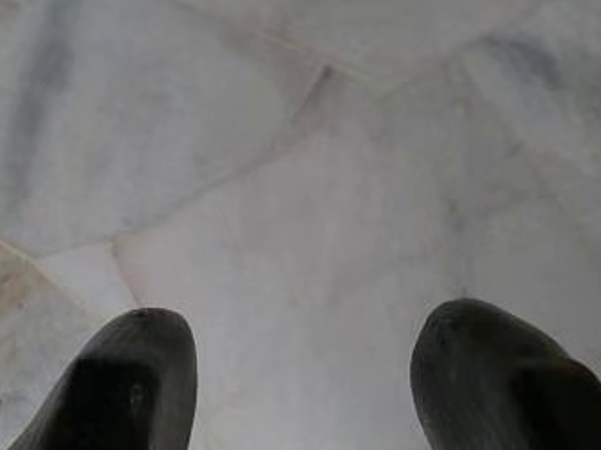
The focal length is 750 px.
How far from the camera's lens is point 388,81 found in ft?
2.515

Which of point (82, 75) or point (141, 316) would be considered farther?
point (82, 75)

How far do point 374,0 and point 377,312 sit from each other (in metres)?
0.333

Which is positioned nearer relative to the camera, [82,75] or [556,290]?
[556,290]

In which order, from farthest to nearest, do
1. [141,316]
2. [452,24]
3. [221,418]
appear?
1. [452,24]
2. [221,418]
3. [141,316]

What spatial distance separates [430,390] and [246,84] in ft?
2.327

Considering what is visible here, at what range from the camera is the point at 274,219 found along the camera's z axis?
73.5cm

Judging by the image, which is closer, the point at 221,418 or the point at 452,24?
the point at 221,418

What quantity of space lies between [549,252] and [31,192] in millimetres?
526

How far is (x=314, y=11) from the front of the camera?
0.802 m

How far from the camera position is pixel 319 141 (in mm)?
754

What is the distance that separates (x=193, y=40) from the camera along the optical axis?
31.79 inches

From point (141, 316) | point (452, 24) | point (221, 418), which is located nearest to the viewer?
point (141, 316)

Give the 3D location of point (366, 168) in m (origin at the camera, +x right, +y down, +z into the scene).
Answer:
(0.064, -0.054, 0.739)

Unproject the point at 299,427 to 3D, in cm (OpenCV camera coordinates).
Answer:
(-0.1, 18.7, 67.1)

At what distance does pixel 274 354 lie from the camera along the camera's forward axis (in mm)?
695

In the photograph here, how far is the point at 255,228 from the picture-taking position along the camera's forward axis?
734 mm

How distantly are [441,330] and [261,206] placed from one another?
2.118 feet

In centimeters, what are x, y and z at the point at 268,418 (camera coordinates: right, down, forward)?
(-3.0, 18.0, 67.7)

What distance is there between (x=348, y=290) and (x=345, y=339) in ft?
0.155

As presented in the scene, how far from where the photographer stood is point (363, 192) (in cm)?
73.2

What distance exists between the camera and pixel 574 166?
2.361 ft

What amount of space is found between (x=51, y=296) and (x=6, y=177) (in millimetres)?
148
